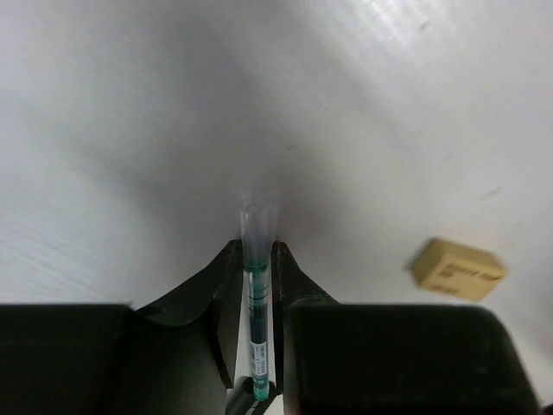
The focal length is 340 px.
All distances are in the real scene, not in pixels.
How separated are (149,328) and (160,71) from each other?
0.091 m

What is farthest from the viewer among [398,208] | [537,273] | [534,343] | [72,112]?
[534,343]

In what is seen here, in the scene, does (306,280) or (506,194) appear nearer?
(306,280)

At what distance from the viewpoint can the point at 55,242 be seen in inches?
5.99

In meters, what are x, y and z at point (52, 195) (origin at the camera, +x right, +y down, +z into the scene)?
(-0.089, -0.006, 0.137)

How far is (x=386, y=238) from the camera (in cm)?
14.9

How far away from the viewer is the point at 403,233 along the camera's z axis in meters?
0.148

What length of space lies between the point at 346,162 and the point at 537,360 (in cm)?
19.1

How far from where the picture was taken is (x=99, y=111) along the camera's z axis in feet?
0.383

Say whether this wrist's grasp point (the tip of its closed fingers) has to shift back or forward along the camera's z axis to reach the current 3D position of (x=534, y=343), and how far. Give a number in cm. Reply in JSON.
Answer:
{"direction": "forward", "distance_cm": 4.6}

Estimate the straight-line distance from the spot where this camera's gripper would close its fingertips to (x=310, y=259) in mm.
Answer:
26

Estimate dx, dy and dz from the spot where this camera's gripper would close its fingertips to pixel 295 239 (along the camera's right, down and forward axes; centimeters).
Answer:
(1.7, -0.4, 0.0)

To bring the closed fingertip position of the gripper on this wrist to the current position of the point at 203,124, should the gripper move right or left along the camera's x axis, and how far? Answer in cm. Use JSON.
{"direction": "left", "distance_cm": 1.8}

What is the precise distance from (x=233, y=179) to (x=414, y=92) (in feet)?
0.232

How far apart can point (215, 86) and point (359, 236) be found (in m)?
0.086

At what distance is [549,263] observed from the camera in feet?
0.518

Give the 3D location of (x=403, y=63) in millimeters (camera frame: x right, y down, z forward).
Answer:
(42, -47, 107)

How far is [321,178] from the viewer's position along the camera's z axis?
0.132m

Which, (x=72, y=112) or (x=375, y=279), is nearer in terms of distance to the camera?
(x=72, y=112)

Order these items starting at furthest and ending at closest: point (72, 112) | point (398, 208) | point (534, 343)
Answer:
1. point (534, 343)
2. point (398, 208)
3. point (72, 112)

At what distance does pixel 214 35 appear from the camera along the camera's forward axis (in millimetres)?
103

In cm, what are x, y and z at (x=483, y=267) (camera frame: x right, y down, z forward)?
(9.2, 2.4, 14.4)

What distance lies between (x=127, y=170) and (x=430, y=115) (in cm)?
11.3

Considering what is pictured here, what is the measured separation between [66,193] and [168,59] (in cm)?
7.1

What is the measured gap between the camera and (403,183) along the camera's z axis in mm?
133

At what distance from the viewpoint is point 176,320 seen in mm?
65
